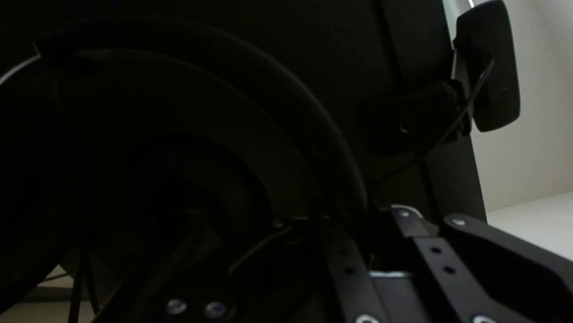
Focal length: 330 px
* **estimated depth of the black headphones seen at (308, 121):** 12.4 centimeters
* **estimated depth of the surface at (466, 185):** 27.3 centimeters
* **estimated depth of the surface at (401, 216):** 12.6 centimeters
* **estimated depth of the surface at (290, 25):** 20.6 centimeters
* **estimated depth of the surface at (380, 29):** 21.2 centimeters
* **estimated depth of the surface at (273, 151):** 22.3 centimeters
